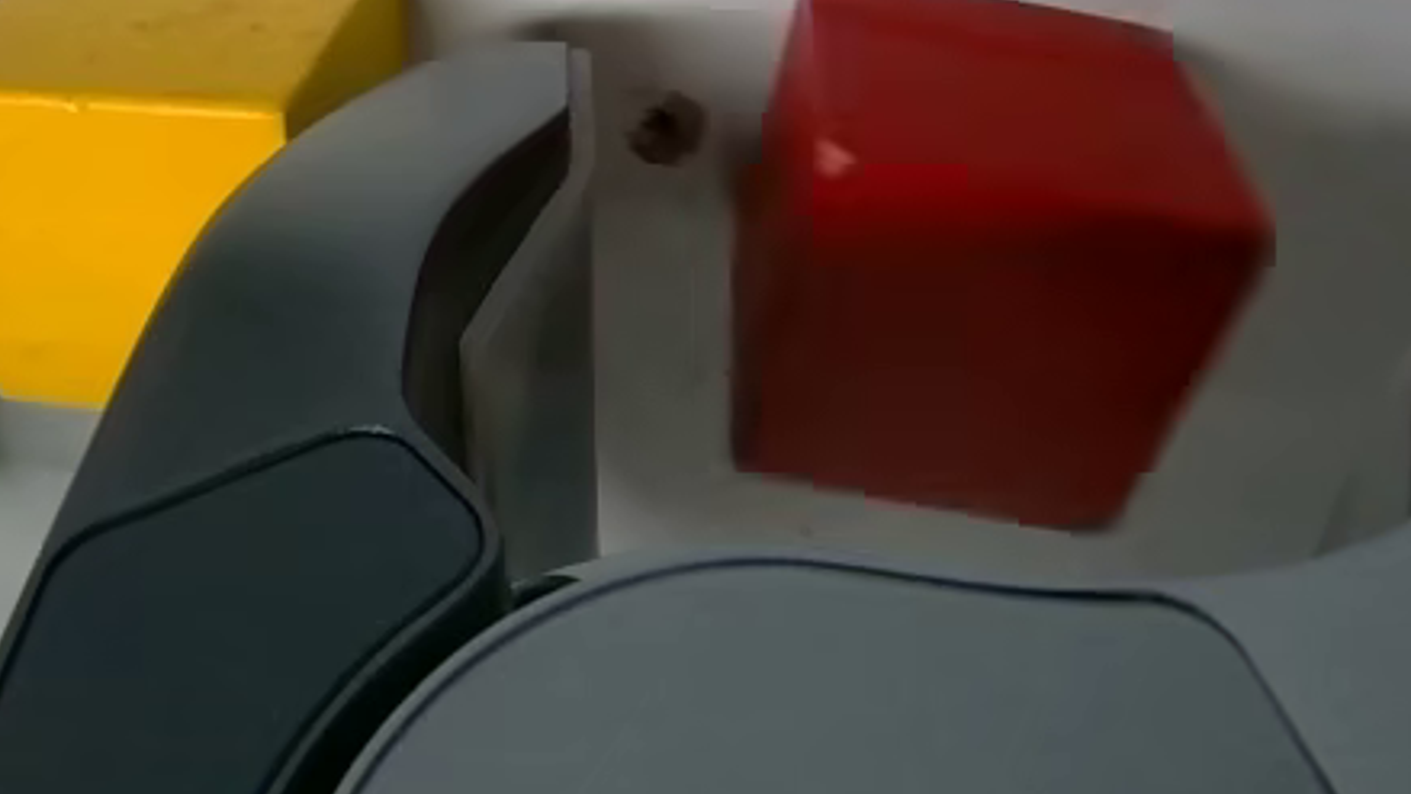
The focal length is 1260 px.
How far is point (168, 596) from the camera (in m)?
0.069
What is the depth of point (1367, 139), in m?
0.146
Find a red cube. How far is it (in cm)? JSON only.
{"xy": [1001, 239], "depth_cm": 11.3}
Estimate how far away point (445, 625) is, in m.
0.067
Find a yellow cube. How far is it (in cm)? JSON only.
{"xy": [139, 72], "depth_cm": 12.6}
